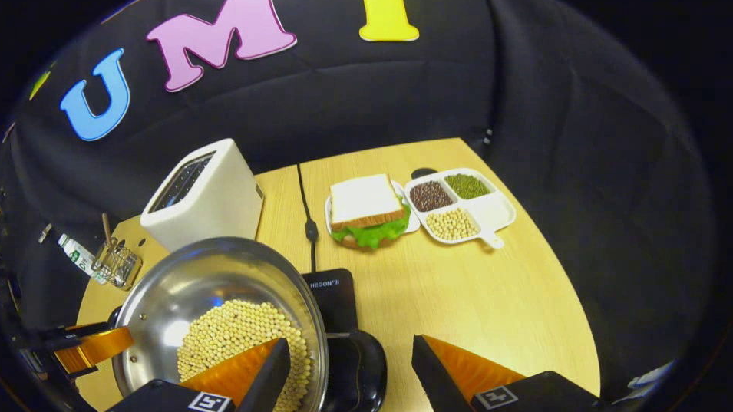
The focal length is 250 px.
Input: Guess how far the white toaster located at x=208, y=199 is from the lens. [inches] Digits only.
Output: 11.5
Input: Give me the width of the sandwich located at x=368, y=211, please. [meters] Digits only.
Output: 0.108
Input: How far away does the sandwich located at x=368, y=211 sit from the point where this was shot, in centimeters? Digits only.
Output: 33.2
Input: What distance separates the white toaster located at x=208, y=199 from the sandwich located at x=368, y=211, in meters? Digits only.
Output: 0.216
